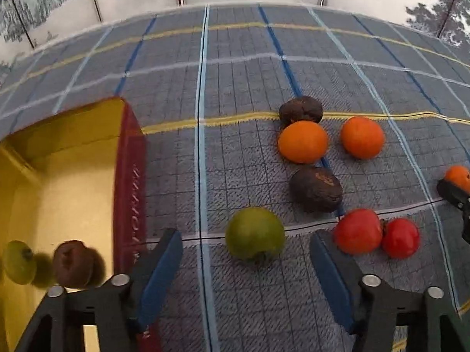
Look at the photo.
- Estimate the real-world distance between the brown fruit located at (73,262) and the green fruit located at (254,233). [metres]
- roughly 0.128 m
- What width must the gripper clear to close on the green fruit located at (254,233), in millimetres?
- Around 36 mm, I'd say.
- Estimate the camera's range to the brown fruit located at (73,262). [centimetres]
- That's 12.4 cm.
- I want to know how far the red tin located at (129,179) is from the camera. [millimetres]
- The depth is 147 mm.
